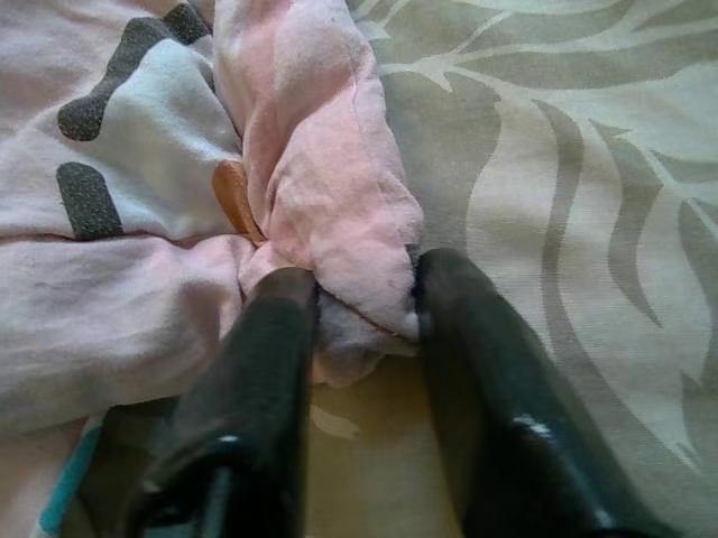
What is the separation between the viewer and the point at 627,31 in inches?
4.13

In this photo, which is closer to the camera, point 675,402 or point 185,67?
point 675,402

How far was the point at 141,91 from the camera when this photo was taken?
110mm

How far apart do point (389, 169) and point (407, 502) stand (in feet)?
0.238

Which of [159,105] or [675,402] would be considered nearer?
[675,402]

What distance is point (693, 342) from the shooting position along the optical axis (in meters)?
0.086

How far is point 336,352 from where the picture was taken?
93 millimetres

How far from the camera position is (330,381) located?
0.308ft

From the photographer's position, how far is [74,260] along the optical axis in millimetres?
96

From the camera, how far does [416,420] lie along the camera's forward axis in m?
0.089

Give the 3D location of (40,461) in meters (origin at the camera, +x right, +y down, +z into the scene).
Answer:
(-0.070, 0.044, 0.101)

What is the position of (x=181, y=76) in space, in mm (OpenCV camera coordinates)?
(-44, -48, 113)

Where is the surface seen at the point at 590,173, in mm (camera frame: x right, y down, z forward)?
(53, -21, 100)

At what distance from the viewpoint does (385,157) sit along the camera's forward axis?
0.106 m

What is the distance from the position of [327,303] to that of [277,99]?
4.8cm

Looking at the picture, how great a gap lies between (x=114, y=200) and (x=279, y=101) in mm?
45

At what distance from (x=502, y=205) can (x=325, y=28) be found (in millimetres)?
58

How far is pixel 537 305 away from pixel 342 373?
0.044 m

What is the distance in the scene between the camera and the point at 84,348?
87mm
